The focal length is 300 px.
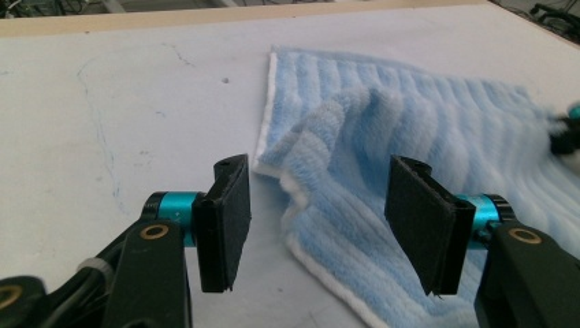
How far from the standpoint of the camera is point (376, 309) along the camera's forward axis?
13.4 centimetres

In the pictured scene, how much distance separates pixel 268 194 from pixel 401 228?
0.285ft

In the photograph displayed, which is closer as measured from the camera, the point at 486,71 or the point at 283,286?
the point at 283,286

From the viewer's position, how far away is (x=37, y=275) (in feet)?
0.394

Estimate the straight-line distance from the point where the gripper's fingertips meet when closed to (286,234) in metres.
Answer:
0.048

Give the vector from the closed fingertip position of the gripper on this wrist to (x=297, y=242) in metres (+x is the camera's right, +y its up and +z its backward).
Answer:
(-0.006, -0.032, -0.035)

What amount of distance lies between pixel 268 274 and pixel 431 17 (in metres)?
0.424

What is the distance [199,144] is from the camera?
0.181 meters

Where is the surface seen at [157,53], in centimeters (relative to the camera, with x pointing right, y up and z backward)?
(-10.6, 8.8, -23.6)

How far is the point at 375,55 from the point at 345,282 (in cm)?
23.8

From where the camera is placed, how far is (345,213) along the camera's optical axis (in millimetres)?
158

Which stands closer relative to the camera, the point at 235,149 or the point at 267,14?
the point at 235,149

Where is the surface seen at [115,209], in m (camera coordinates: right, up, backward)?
(-0.085, -0.022, -0.144)

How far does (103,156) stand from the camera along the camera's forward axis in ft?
0.536

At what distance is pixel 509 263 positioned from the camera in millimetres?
59

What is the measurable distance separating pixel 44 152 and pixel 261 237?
0.414ft

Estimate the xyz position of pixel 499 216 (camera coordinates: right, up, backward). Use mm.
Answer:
(52, -13, -73)

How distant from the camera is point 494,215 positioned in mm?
73

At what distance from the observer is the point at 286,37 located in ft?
0.961

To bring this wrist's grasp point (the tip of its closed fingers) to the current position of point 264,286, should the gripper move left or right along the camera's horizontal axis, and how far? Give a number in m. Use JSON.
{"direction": "left", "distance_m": 0.021}

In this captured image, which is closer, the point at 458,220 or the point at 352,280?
the point at 458,220

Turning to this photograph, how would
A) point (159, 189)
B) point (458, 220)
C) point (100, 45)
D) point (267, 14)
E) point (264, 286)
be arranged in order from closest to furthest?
1. point (458, 220)
2. point (264, 286)
3. point (159, 189)
4. point (100, 45)
5. point (267, 14)

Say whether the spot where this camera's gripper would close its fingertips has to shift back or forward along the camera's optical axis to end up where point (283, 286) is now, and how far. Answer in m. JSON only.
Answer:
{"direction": "forward", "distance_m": 0.021}

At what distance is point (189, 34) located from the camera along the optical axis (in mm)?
265

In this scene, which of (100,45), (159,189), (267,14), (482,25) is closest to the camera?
(159,189)

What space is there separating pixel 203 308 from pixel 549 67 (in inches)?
18.27
